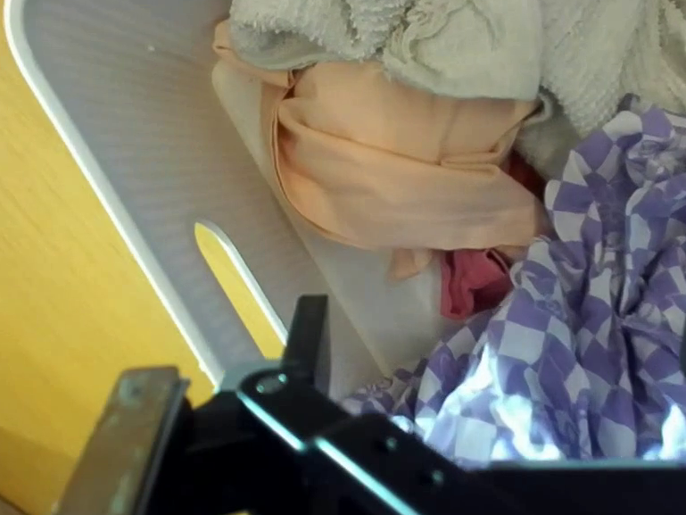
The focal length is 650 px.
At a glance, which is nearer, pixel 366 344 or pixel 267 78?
pixel 267 78

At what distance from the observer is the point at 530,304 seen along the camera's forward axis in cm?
23.6

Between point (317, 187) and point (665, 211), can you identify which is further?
point (317, 187)

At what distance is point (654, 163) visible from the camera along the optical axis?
0.26 metres

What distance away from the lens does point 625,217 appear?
259 mm

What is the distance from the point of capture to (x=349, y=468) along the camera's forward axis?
8.7 centimetres

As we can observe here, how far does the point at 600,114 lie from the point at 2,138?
34.9 cm

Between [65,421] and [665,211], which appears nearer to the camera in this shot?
[665,211]

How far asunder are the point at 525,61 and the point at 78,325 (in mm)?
316

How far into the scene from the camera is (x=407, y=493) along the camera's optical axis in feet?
0.27

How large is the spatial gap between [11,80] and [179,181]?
0.661 feet

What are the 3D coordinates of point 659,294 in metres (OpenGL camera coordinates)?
(0.128, -0.015, -0.256)

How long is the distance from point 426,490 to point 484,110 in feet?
0.71

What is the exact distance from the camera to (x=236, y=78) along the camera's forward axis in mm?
376

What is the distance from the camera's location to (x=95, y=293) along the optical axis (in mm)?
417

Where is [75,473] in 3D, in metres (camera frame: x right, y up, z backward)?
(-0.037, -0.030, -0.095)

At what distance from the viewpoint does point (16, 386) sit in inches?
17.08

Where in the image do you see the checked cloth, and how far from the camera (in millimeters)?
(660, 257), 262 millimeters
